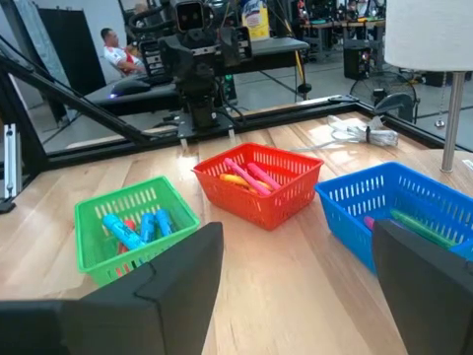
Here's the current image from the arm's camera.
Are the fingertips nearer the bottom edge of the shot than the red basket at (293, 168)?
Yes.
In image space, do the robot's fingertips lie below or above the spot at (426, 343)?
Above.
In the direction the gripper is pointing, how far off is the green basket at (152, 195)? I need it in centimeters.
29.8 centimeters.
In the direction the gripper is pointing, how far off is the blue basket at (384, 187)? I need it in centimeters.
26.3 centimeters.
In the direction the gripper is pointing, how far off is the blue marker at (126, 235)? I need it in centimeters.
21.9 centimeters.
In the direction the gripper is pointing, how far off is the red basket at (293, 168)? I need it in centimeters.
33.3 centimeters.
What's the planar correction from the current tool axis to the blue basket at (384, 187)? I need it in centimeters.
13.0 centimeters to the right; 8.9 centimeters down.
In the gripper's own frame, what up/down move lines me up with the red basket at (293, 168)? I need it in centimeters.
8.8 centimeters down.
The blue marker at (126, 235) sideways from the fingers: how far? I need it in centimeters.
17.2 centimeters to the left.
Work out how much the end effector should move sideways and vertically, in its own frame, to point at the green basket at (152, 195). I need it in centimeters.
16.8 centimeters to the left; 11.5 centimeters down.
